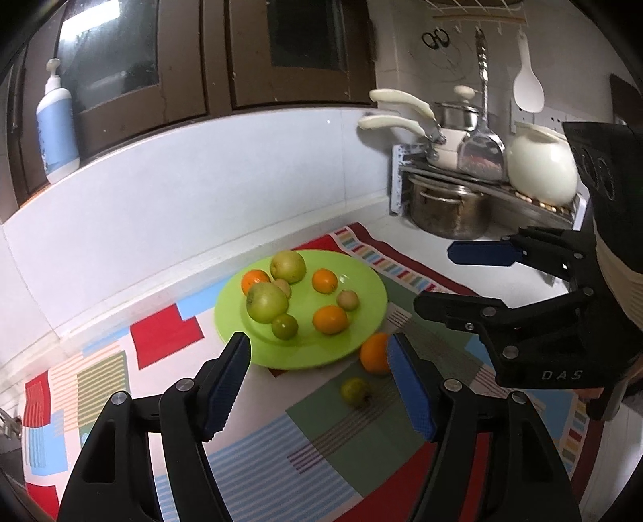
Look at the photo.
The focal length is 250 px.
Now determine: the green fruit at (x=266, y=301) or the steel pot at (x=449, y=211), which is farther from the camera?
The steel pot.
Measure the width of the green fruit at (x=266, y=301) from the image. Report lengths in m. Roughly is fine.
0.05 m.
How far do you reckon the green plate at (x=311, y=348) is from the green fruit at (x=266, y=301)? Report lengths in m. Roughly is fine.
0.07 m.
